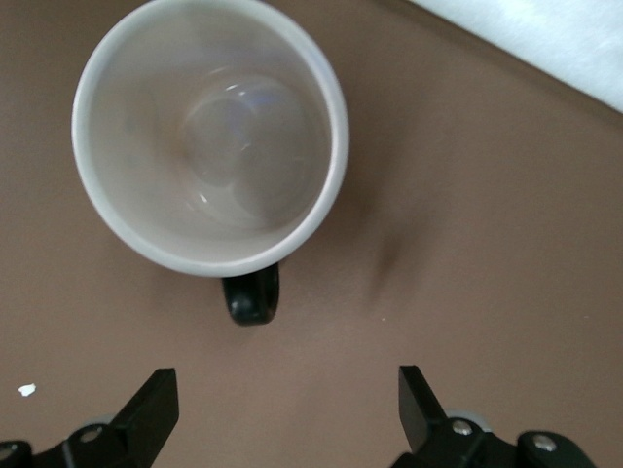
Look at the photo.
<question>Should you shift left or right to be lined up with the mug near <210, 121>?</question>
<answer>left</answer>
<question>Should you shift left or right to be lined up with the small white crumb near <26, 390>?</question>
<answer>left</answer>
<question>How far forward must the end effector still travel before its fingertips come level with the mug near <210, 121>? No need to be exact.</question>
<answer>6 centimeters</answer>
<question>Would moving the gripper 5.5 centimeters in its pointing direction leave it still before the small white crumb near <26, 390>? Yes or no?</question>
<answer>yes</answer>
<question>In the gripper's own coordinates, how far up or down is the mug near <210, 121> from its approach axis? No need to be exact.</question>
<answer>12 centimeters up</answer>
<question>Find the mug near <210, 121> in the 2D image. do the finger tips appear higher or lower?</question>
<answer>lower</answer>
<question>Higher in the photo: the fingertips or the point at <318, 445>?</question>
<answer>the fingertips</answer>
